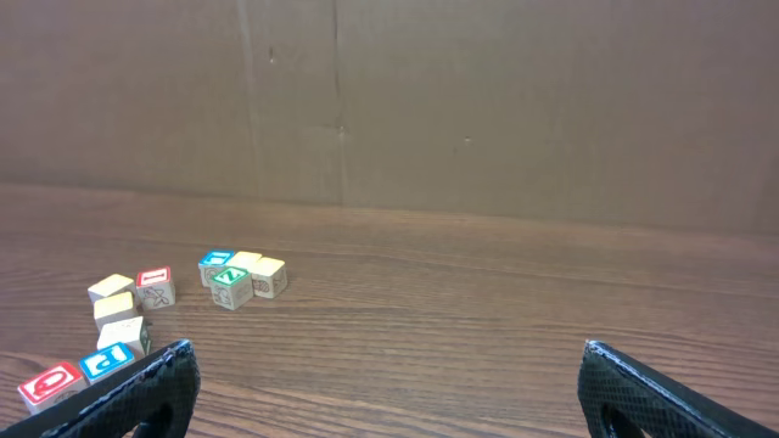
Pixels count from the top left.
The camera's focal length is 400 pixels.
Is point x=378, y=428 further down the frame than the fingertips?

Yes.

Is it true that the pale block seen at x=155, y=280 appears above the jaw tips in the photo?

Yes.

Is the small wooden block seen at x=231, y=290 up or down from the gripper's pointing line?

Down.

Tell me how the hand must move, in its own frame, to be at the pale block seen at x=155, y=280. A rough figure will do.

9 inches left, 6 inches down, 10 inches forward.

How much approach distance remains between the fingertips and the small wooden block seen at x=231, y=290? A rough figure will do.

10 inches.

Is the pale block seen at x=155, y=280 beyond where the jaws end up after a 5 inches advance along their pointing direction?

Yes.

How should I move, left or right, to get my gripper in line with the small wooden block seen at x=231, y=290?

Left.

